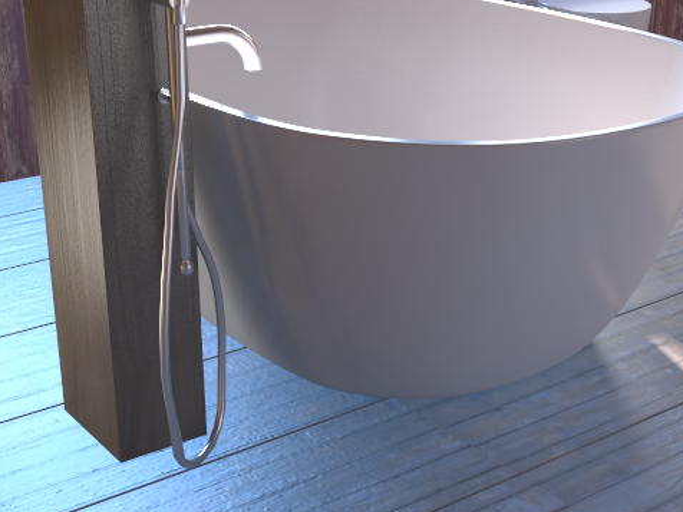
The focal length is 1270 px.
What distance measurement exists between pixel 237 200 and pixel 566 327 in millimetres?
712

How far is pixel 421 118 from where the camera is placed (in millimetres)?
3556

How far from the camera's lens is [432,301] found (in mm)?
2377

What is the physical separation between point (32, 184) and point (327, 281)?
6.20 feet

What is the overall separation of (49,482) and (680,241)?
1.94 m

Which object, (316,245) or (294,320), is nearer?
(316,245)

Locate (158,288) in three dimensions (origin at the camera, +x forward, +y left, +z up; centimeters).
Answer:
(238, 34, -6)

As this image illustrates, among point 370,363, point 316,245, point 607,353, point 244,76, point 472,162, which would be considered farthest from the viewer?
point 244,76

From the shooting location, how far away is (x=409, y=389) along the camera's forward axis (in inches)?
102

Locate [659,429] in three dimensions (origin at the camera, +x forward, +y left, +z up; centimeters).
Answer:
(256, -64, -35)

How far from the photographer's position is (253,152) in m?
2.34

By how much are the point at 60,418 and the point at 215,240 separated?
1.59 ft

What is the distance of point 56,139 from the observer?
92.6 inches

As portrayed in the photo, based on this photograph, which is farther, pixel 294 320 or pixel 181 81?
pixel 294 320

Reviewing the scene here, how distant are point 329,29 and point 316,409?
1.49 meters

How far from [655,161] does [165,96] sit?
897 millimetres

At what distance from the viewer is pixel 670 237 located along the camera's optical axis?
357 centimetres

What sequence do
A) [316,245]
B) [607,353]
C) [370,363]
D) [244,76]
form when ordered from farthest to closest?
[244,76] → [607,353] → [370,363] → [316,245]

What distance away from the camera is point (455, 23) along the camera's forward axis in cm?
345

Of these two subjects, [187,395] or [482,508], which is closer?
[482,508]

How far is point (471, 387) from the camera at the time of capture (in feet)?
8.59

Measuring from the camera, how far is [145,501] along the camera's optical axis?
2.33m

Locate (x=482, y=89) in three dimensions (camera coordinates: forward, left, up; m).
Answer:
(3.39, -0.38, 0.44)
